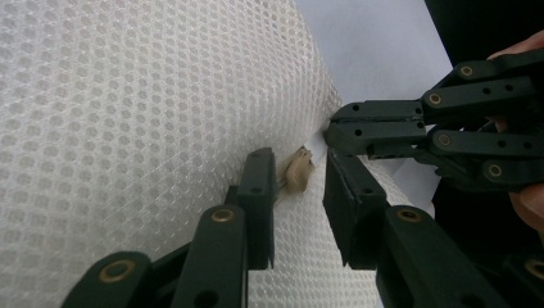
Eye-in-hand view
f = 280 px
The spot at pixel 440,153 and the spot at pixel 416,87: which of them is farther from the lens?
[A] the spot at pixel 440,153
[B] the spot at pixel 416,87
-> [B] the spot at pixel 416,87
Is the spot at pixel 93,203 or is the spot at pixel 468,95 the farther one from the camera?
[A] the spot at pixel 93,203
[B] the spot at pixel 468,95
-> [B] the spot at pixel 468,95
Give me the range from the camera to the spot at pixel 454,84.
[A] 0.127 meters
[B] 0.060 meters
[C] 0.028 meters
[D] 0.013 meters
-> [A] 0.127 meters
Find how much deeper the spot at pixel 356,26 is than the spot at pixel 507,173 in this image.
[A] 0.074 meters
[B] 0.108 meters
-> [A] 0.074 meters
